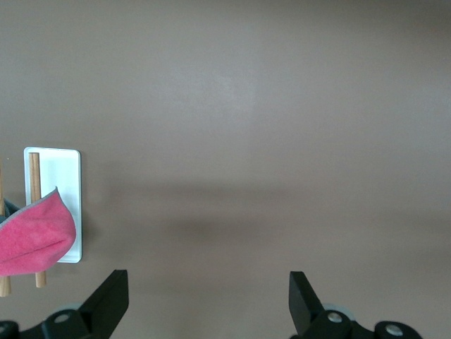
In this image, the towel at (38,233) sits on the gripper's left.
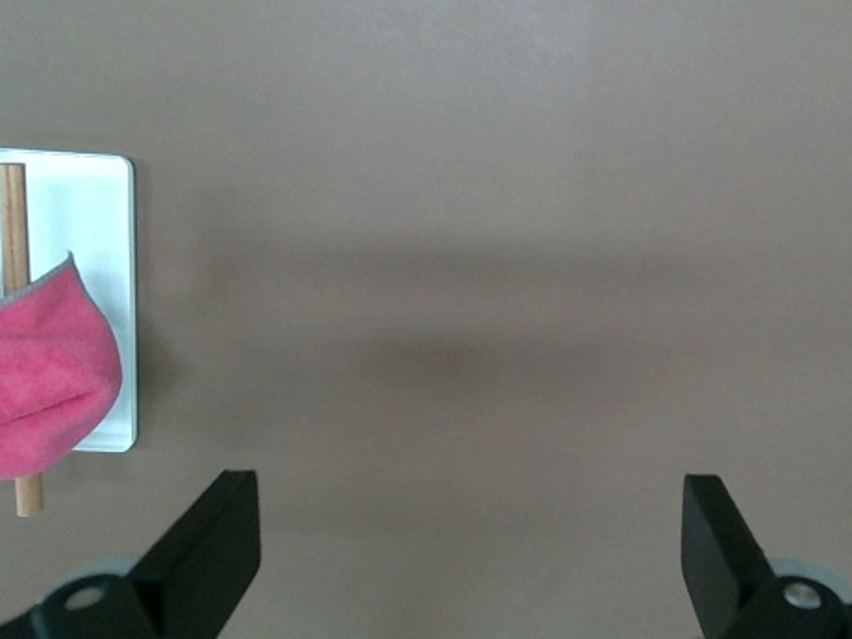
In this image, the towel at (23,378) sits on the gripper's left.
